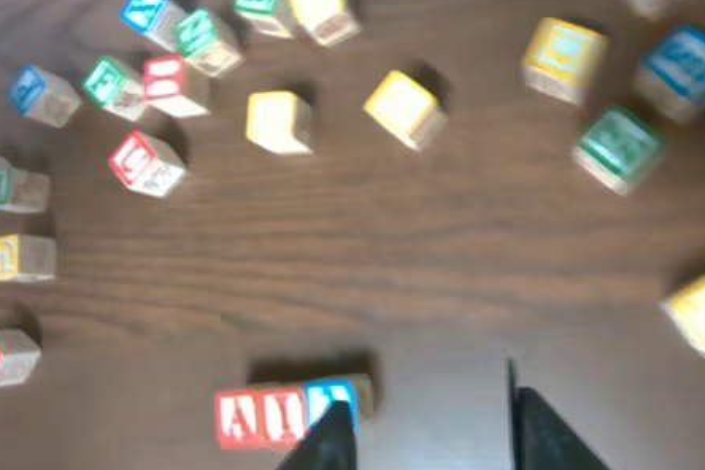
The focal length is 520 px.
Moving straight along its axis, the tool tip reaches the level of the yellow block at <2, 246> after 0.265 metres.
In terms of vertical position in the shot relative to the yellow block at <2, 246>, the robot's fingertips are further down.
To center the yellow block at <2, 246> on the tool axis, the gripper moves 0.305 metres to the left and 0.081 metres down.
